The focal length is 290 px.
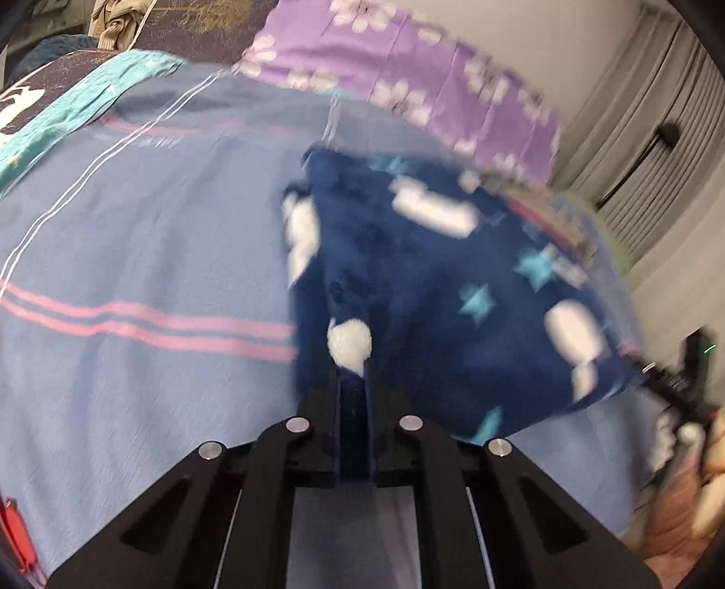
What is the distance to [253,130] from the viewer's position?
0.33m

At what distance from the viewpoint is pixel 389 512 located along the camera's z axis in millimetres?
123

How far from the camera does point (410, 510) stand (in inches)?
4.98

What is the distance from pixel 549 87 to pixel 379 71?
1000 mm

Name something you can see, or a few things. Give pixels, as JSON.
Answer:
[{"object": "navy garment", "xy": [433, 291]}]

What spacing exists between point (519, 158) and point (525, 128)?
164mm

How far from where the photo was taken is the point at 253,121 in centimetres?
37.6

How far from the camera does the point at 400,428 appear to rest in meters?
0.07

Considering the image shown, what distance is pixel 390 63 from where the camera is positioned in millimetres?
807

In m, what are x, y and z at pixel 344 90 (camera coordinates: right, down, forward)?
(-0.057, -0.702, 0.816)

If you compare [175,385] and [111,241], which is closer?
[175,385]

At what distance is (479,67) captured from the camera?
86.8 cm

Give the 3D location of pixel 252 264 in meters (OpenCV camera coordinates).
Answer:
(-0.076, -0.021, 0.190)

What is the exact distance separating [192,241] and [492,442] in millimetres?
215

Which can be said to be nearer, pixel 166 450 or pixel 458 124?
pixel 166 450

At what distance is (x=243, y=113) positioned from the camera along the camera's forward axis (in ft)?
1.33

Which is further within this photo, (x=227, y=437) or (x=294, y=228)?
(x=294, y=228)

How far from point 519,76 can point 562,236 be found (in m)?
1.06
